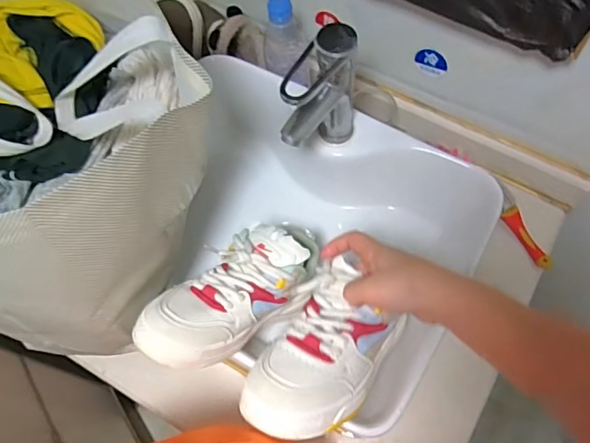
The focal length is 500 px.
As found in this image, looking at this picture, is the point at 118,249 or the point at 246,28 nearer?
the point at 118,249

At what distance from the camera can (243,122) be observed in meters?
0.783

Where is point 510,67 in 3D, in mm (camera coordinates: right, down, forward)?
(271, -193, 620)

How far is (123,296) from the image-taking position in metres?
0.481

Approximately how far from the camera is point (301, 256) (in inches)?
21.34

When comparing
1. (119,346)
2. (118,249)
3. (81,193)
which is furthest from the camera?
(119,346)

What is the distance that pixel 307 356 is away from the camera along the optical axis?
1.446ft

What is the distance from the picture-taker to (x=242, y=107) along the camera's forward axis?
77.4cm

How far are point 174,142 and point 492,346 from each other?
316 millimetres

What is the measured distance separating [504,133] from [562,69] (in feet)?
0.391

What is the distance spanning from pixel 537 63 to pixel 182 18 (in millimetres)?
513

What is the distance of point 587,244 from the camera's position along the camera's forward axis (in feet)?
2.451

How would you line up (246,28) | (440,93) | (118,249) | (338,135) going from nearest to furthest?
(118,249), (338,135), (440,93), (246,28)

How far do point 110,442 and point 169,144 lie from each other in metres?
1.073

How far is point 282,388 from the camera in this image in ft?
1.370

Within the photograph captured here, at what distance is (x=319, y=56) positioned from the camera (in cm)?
54.6

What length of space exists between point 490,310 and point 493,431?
0.989 metres

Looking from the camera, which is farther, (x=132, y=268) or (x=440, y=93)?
(x=440, y=93)

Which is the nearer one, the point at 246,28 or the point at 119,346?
the point at 119,346

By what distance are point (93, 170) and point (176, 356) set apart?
0.191 metres

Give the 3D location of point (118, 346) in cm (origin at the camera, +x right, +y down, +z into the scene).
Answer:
(-18.8, 13.4, 53.4)

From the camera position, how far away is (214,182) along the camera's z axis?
79.4cm

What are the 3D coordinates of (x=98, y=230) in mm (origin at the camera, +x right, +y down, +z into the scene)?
(-161, 8, 417)
